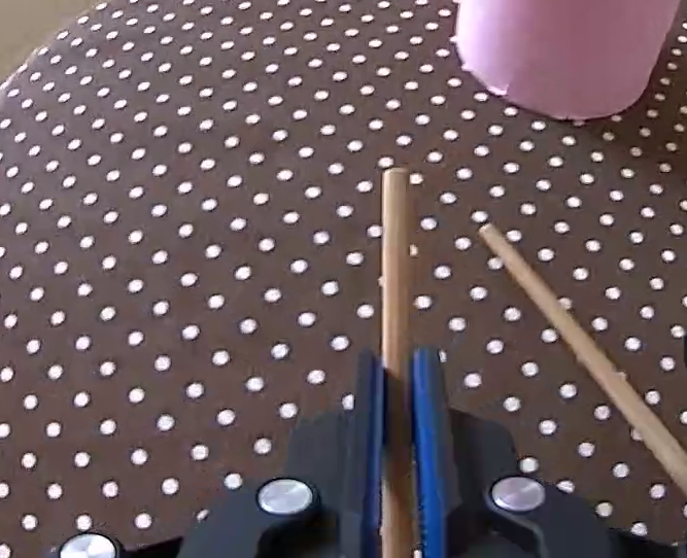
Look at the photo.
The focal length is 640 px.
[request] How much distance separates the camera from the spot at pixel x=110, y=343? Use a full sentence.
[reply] The spot at pixel x=110, y=343 is at a depth of 179 mm.
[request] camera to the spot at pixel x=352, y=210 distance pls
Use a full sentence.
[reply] Relative to the camera, the spot at pixel x=352, y=210 sits at a depth of 200 mm.
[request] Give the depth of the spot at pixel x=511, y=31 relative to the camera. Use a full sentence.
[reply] From the viewpoint of this photo, the spot at pixel x=511, y=31 is 199 mm away.
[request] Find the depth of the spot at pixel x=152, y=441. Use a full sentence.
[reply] From the lens, the spot at pixel x=152, y=441 is about 165 mm away.
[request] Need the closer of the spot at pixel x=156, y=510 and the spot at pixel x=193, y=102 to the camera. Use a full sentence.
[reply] For the spot at pixel x=156, y=510 versus the spot at pixel x=193, y=102, closer to the camera is the spot at pixel x=156, y=510.
